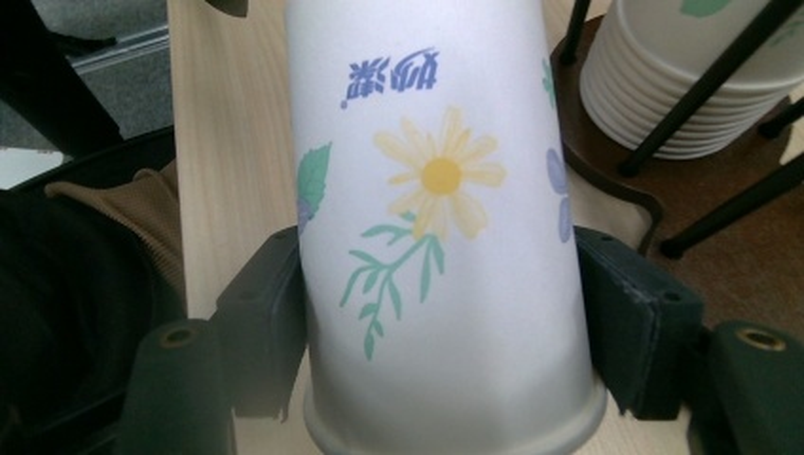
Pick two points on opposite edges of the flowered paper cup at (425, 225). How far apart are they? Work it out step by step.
Physical span ≈ 4.1 cm
Edge pixels: (302, 232), (569, 219)
Apparent span = √((569 - 302)² + (232 - 219)²) = 267 px
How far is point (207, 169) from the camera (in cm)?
20.7
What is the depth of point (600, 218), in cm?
18.1
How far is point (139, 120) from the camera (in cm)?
104.9
